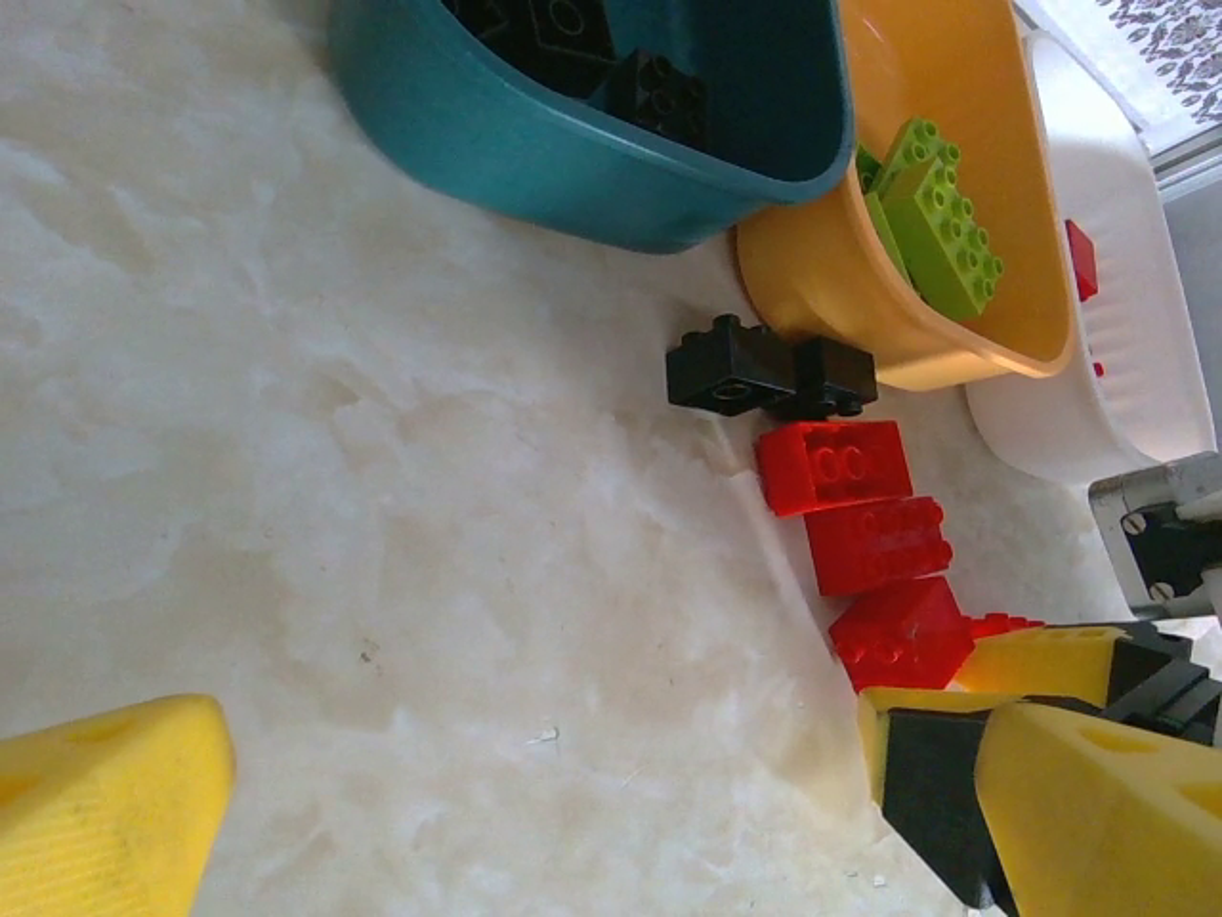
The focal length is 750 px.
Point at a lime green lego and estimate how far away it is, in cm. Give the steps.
Position in the image: (951, 266)
Edge pixels: (905, 170), (979, 314)
Size in pixels = √((979 - 905)² + (314 - 170)²) = 162 px
True size ≈ 7.0 cm
Distance = focal length × true size / size in pixels = 750 × 7.0 / 162 = 32.4 cm
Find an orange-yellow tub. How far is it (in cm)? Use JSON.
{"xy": [930, 58], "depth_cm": 40.0}
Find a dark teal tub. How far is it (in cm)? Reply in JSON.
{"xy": [468, 125], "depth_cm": 18.6}
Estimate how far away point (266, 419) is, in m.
0.183
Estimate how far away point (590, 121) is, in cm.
17.6
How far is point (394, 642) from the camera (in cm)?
18.9
